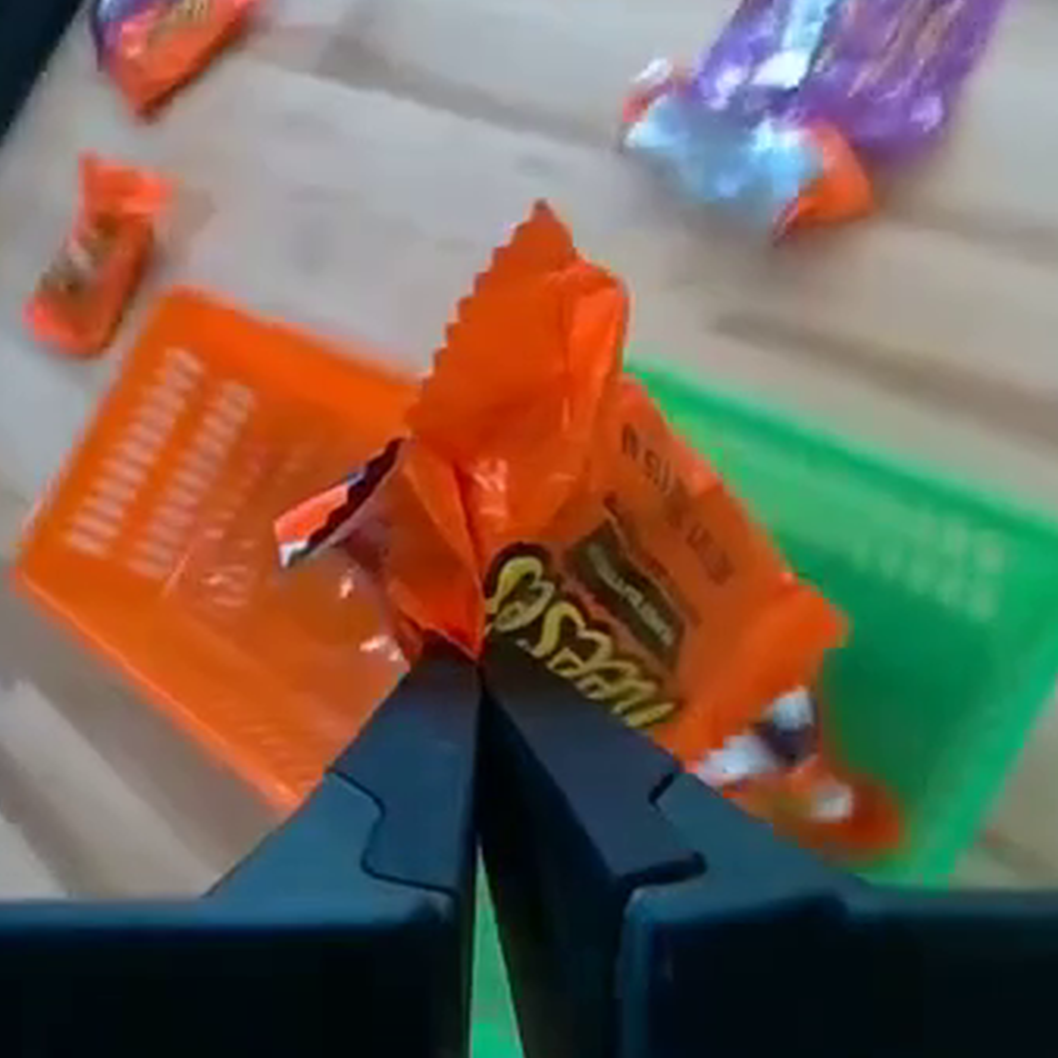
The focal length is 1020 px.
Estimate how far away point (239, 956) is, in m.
0.035
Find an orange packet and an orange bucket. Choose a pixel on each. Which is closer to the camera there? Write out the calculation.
Orange packet: at (92, 280), depth ≈ 43.2 cm
Orange bucket: at (242, 417), depth ≈ 36.4 cm
Depths: 36.4 < 43.2
Answer: orange bucket
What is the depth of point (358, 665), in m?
0.321
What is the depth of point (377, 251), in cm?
36.9
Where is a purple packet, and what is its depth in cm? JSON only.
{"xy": [849, 45], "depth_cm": 29.2}
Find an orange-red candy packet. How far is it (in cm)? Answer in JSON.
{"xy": [161, 35], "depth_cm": 46.0}
